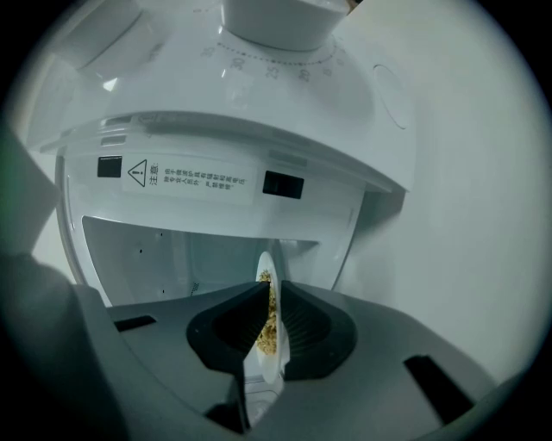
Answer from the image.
the surface at [230, 259] to the surface at [277, 176] depth separation: 27.4cm
estimated depth of the surface at [352, 207]: 8.9cm
depth reading for the surface at [344, 196]: 8.4cm
camera range to the surface at [240, 205]: 6.8cm
